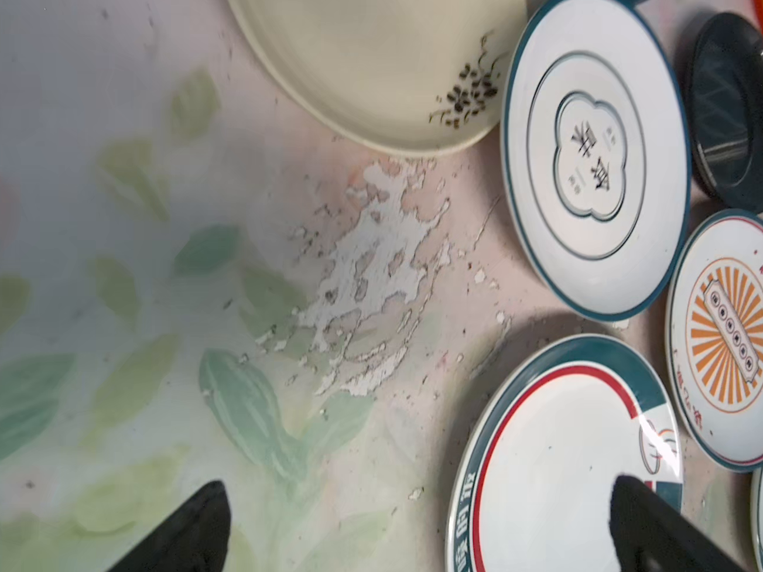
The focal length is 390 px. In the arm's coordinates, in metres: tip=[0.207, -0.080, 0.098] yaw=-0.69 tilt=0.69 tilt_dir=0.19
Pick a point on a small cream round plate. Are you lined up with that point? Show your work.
Small cream round plate: pixel (735, 302)
Where the gripper would land, going straight down: (316, 400)
Offset right in the image: about 0.333 m
Offset up in the image: about 0.035 m
Image right, in the arm's axes = (cos(yaw), sin(yaw)) = (cos(-0.69), sin(-0.69)) = (0.771, -0.637)
Image up, in the arm's axes = (-sin(yaw), cos(yaw)) = (0.637, 0.771)
Move = offset right * image right + offset up * image up = 0.333 * (0.771, -0.637) + 0.035 * (0.637, 0.771) = (0.279, -0.185) m
New position = tip + move = (0.207, -0.080) + (0.279, -0.185) = (0.486, -0.265) m
Distance to move = sqrt(0.279^2 + (-0.185)^2) = 0.335 m
Lined up (within 0.02 m)? 0.335 >= 0.02, so no
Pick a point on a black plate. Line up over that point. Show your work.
Black plate: pixel (735, 105)
Where the gripper would land, going straight down: (316, 400)
Offset right in the image: about 0.345 m
Offset up in the image: about 0.190 m
Image right, in the arm's axes = (cos(yaw), sin(yaw)) = (cos(-0.69), sin(-0.69)) = (0.771, -0.637)
Image up, in the arm's axes = (-sin(yaw), cos(yaw)) = (0.637, 0.771)
Move = offset right * image right + offset up * image up = 0.345 * (0.771, -0.637) + 0.190 * (0.637, 0.771) = (0.387, -0.073) m
New position = tip + move = (0.207, -0.080) + (0.387, -0.073) = (0.594, -0.153) m
Distance to move = sqrt(0.387^2 + (-0.073)^2) = 0.394 m
Already lined up (within 0.02 m)? 0.394 >= 0.02, so no
